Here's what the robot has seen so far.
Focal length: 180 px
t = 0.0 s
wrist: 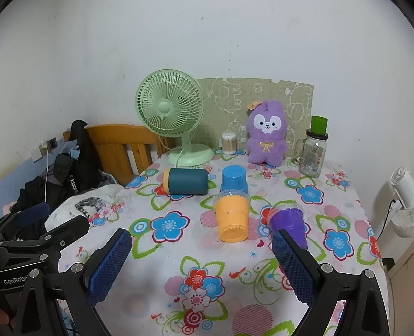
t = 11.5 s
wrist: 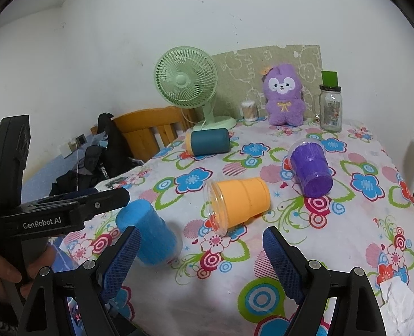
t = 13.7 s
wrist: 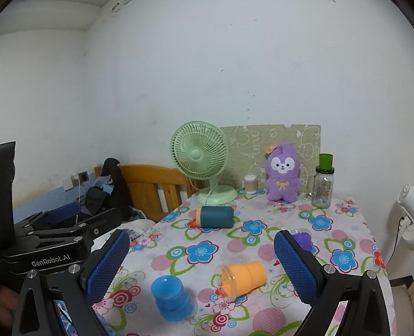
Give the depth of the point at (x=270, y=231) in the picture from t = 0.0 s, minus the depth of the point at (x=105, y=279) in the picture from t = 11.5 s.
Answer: 0.261 m
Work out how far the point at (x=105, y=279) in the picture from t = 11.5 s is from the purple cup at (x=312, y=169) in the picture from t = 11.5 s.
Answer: 0.272 m
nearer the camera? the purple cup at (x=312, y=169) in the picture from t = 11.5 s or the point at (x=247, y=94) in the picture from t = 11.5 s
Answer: the purple cup at (x=312, y=169) in the picture from t = 11.5 s
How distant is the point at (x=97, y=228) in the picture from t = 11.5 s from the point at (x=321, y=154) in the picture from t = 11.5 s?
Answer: 0.456 m
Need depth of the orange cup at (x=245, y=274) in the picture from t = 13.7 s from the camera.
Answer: 0.257 m
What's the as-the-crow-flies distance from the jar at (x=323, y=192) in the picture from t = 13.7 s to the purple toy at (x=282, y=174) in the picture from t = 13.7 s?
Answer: 0.165 m
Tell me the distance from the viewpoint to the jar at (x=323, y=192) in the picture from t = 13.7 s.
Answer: 0.497 m
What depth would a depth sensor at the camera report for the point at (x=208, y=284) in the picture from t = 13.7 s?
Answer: 0.304 m
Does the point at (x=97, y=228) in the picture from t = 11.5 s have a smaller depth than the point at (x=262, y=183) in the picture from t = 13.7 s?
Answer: yes
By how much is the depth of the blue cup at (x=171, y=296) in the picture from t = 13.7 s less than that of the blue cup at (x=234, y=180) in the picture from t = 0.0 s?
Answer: 0.161 m
